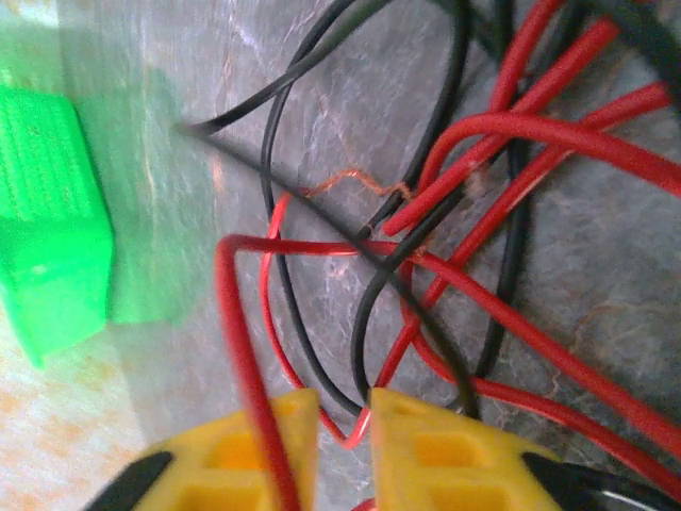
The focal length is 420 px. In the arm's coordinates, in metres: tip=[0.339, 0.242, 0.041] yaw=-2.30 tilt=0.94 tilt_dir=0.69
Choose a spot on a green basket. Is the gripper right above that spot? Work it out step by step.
Green basket: pixel (55, 226)
Spot straight below the gripper: (419, 371)
Offset right in the image ~ -0.384 m
Offset up in the image ~ -0.034 m (measured in the arm's xy plane; from this camera angle, the point appears above the landing spot)
Image right, in the arm's axes = (cos(yaw), sin(yaw)) = (cos(-2.30), sin(-2.30)) = (-0.666, -0.746)
Image up, in the arm's axes = (-sin(yaw), cos(yaw)) = (0.746, -0.666)
Move = offset right * image right + offset up * image up = -0.384 * (-0.666, -0.746) + (-0.034) * (0.746, -0.666) = (0.230, 0.309) m
Goal = tip + move = (0.339, 0.242) + (0.230, 0.309) = (0.569, 0.551) m
Distance to move = sqrt(0.230**2 + 0.309**2) = 0.385 m
Lined up (within 0.02 m)? 0.385 >= 0.02, so no
